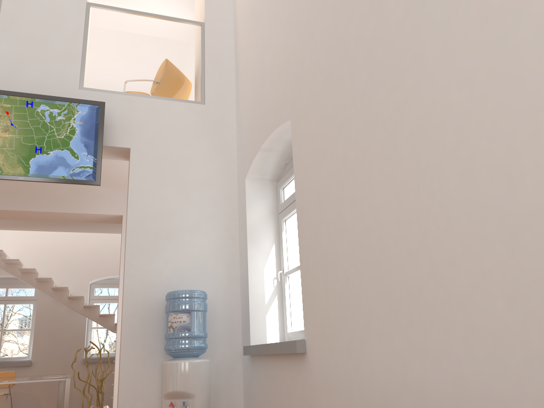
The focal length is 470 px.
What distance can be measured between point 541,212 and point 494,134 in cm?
33

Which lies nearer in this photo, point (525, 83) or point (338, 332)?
point (525, 83)

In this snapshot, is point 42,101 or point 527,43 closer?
point 527,43

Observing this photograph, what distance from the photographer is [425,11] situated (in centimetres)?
206

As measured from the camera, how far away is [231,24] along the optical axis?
5688 millimetres

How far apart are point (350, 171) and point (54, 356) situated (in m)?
9.15

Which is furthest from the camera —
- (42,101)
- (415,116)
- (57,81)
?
(57,81)

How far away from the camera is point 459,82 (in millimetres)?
1826

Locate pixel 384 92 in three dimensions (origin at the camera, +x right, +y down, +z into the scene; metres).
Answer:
(0.56, -0.55, 2.34)

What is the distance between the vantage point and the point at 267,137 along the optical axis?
4143 millimetres

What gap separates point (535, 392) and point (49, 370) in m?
10.1

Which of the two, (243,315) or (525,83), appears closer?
(525,83)

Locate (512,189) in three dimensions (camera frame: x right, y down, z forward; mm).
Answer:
(793, -48, 1550)

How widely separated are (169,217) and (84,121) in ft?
4.00

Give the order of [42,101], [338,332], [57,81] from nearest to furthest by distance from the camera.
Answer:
[338,332]
[42,101]
[57,81]

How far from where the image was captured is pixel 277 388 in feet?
11.7

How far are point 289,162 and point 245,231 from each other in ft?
2.65

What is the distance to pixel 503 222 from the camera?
5.19 ft

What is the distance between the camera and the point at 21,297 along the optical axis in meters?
10.1

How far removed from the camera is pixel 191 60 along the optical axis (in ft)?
17.7

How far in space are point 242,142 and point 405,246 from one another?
3.12 m

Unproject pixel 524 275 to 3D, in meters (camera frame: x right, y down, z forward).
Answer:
(0.80, 0.23, 1.49)

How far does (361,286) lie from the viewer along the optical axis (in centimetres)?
245
